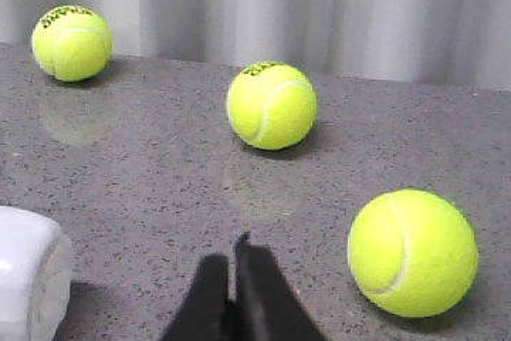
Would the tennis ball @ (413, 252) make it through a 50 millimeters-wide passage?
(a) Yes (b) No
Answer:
(b) No
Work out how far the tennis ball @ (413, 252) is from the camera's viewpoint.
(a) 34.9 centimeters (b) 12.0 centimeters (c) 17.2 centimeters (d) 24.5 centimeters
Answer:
(a) 34.9 centimeters
